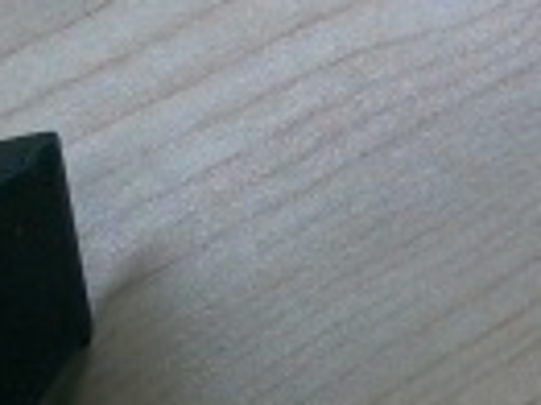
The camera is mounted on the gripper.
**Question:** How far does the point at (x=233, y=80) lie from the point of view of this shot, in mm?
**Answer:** 112 millimeters or so.

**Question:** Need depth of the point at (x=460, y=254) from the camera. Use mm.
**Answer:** Close to 99 millimeters.

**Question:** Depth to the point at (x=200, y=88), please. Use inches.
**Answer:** Close to 4.4 inches.

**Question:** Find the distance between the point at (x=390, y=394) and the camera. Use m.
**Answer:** Roughly 0.095 meters from the viewpoint.

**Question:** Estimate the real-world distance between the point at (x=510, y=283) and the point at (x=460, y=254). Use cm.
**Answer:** Close to 0.6 centimeters.

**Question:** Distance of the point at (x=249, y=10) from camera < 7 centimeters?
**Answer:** No.

